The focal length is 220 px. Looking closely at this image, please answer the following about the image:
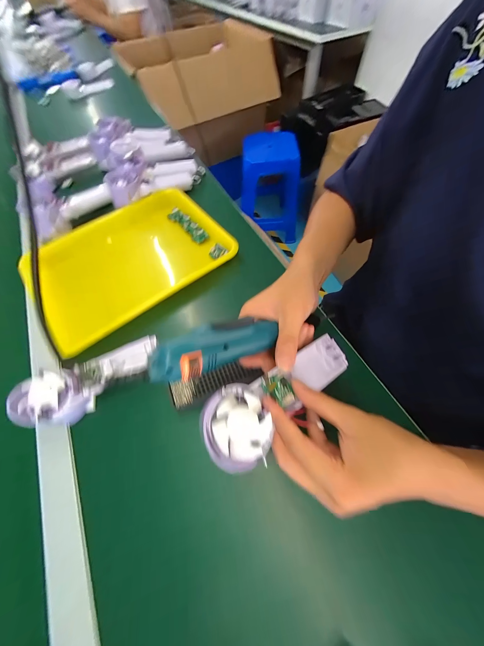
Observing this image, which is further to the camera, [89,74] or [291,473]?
[89,74]

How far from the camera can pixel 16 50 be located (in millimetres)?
838

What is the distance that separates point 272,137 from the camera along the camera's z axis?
3.694 ft

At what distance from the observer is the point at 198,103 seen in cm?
119.2

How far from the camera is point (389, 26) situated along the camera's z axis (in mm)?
935

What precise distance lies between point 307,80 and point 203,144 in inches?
28.46

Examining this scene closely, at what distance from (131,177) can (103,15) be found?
5.307ft

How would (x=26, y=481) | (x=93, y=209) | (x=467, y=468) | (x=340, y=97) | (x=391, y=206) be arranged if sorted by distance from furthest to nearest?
1. (x=340, y=97)
2. (x=26, y=481)
3. (x=93, y=209)
4. (x=391, y=206)
5. (x=467, y=468)

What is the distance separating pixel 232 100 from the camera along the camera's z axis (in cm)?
131.2

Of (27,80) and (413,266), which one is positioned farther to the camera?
(27,80)

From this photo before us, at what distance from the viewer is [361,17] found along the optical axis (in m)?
0.938

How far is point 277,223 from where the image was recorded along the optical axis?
1303 mm

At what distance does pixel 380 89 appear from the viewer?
1063mm

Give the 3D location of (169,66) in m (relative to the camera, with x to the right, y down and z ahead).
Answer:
(-0.320, -1.121, 0.966)

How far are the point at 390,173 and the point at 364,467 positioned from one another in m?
0.288

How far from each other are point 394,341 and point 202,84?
1506 millimetres

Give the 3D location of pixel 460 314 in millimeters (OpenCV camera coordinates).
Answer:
(240, -10, 241)

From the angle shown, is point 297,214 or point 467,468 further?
point 297,214

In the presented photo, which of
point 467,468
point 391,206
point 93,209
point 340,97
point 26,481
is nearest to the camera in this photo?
point 467,468

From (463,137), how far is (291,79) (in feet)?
7.377

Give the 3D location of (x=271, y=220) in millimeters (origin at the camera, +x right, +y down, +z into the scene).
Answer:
(175, -597, 1292)

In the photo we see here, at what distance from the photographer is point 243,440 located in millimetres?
175

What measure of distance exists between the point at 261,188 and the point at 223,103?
48.2 centimetres
